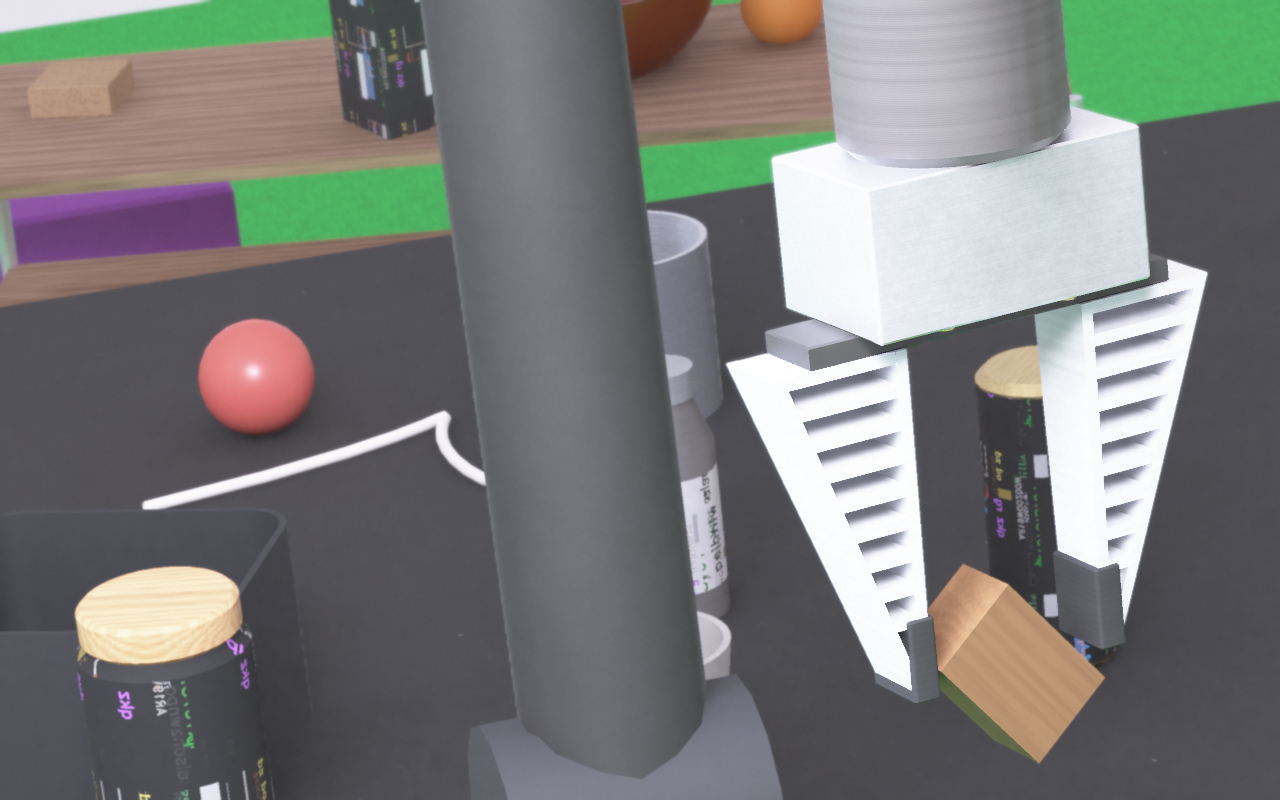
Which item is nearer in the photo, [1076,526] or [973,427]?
[1076,526]

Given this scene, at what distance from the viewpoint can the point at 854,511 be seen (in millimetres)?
1127

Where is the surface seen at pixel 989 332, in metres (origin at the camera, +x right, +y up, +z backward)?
(0.178, 0.034, -2.383)

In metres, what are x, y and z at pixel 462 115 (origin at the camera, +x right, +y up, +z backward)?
(-0.060, 0.096, -1.570)

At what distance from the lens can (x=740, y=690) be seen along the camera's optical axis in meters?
1.65

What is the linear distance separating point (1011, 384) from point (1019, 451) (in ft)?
0.09

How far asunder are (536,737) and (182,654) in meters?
0.19

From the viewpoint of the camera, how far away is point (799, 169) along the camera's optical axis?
110.6 cm

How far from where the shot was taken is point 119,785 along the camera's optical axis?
5.876 ft

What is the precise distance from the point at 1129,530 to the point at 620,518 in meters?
0.47

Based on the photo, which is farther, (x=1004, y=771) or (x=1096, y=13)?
(x=1096, y=13)

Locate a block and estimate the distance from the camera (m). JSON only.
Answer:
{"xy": [1007, 664], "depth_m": 1.140}

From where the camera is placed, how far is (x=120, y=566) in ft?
6.68

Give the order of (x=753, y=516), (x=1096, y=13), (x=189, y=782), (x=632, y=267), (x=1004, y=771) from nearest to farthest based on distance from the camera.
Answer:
(x=632, y=267), (x=189, y=782), (x=1004, y=771), (x=753, y=516), (x=1096, y=13)

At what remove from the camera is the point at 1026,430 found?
6.383 ft

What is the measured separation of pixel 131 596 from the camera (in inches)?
70.72

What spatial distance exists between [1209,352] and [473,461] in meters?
0.37

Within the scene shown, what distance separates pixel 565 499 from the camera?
62.85 inches
